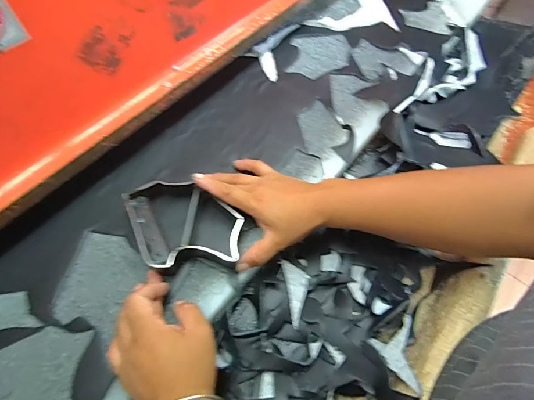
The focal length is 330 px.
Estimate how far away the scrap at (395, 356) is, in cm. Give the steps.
Edge pixels: (377, 339), (417, 397)
True span ≈ 7.3 cm
Apparent span = √((417 − 377)² + (397 − 339)²) = 70 px
Distance = focal length × true span / apparent span = 330 × 7.3 / 70 = 34.4 cm
